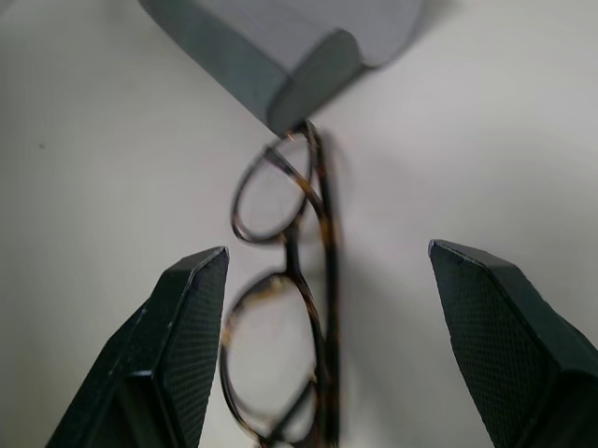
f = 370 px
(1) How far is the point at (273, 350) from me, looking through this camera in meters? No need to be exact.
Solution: 0.14 m
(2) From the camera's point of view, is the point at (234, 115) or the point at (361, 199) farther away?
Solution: The point at (234, 115)
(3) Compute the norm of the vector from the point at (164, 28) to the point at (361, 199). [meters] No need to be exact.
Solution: 0.16 m
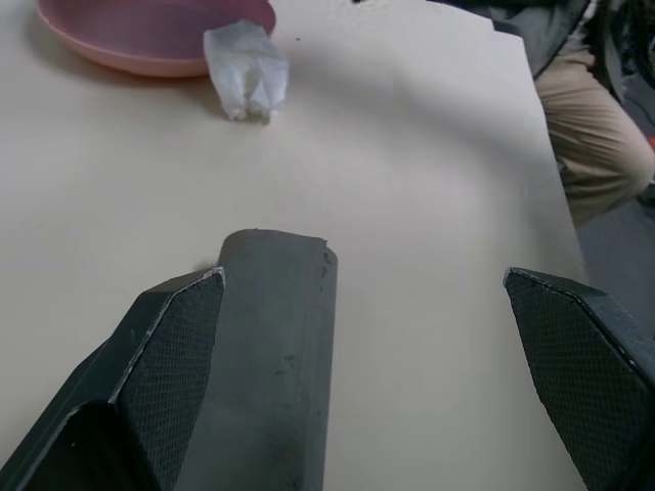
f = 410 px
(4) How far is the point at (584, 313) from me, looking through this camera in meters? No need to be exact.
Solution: 0.07 m
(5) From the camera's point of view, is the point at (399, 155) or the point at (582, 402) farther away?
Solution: The point at (399, 155)
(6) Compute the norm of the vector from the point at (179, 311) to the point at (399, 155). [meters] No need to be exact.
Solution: 0.26 m
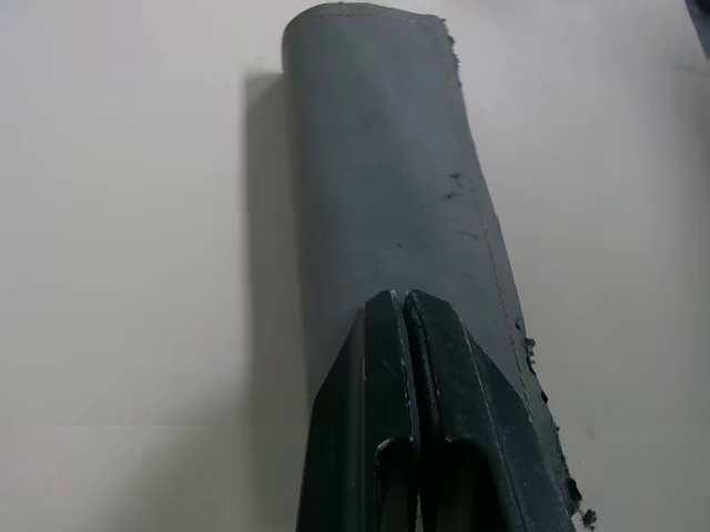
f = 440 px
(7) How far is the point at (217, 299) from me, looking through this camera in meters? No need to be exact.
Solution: 0.12 m
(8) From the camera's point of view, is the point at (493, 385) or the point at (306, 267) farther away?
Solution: The point at (306, 267)
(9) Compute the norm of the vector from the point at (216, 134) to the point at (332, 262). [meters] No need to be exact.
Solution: 0.07 m
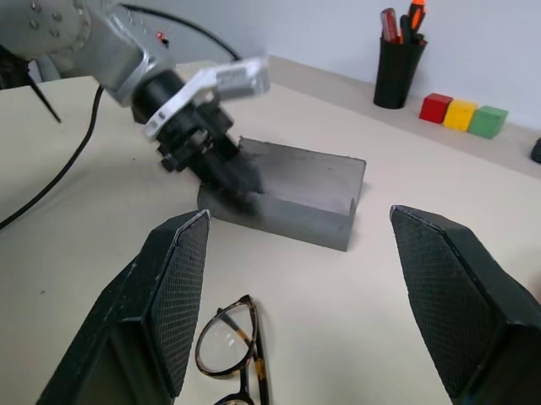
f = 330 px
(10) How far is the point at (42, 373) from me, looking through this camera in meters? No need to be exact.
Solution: 0.21 m
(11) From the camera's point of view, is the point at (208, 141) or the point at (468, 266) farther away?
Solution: The point at (208, 141)
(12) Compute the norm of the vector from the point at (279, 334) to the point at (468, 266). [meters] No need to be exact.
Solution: 0.19 m
